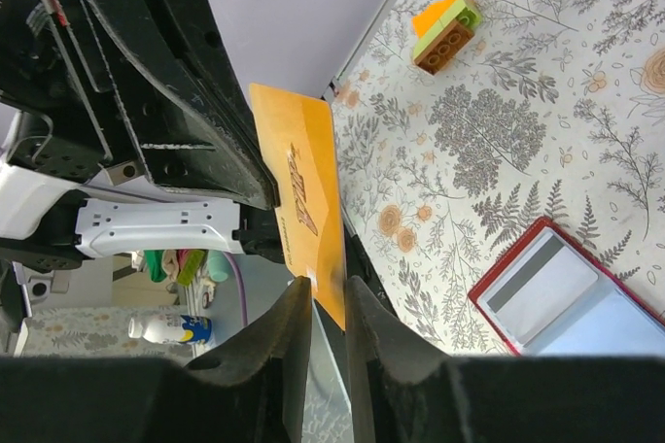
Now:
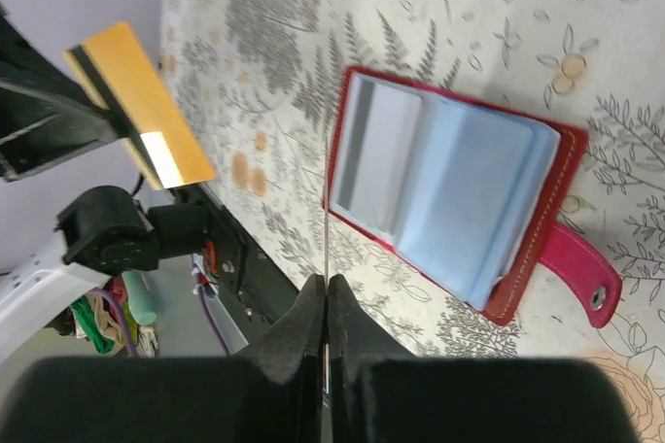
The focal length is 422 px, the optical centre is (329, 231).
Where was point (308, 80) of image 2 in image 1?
[497, 200]
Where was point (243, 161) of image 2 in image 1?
[397, 216]
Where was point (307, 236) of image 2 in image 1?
[438, 305]
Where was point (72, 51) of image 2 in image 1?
moved
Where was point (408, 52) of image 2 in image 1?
[599, 238]
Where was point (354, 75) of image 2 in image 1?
[548, 229]
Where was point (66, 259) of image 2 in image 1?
[236, 237]
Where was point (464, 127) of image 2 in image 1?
[625, 316]
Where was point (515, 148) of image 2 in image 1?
[660, 351]
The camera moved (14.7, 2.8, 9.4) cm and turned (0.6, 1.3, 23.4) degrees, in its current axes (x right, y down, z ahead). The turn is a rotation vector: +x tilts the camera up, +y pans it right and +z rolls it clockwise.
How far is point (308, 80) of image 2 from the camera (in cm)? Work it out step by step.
Match in image 1: (497, 200)
Lens distortion: small
Corrected for the turn = (497, 200) rotated by (-0.6, -1.3, -23.4) degrees = (461, 143)
Disparity in x = 461 - 308 = 153 px
Pixels from centre = 461 - 329 = 132 px
Depth = (focal length * move right - pixels from centre * move ahead) / disparity = (422 * 14.7 - 132 * 9.4) / 153 = (6203.4 - 1240.8) / 153 = 4962.6 / 153 = 32.4 cm
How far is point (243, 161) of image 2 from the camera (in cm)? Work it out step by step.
Match in image 1: (397, 216)
Lens distortion: small
Corrected for the turn = (397, 216) rotated by (-0.6, -1.3, -23.4) degrees = (377, 197)
Disparity in x = 377 - 243 = 134 px
Pixels from centre = 377 - 329 = 48 px
Depth = (focal length * move right - pixels from centre * move ahead) / disparity = (422 * 14.7 - 48 * 9.4) / 134 = (6203.4 - 451.2) / 134 = 5752.2 / 134 = 42.9 cm
